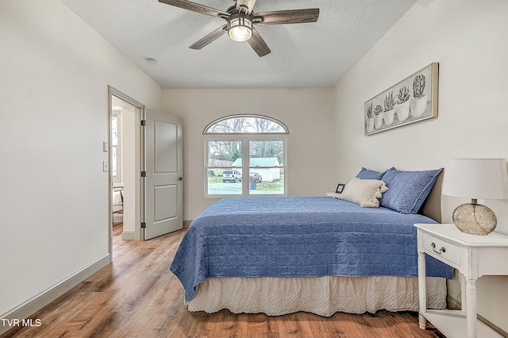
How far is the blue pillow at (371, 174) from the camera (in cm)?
290.2
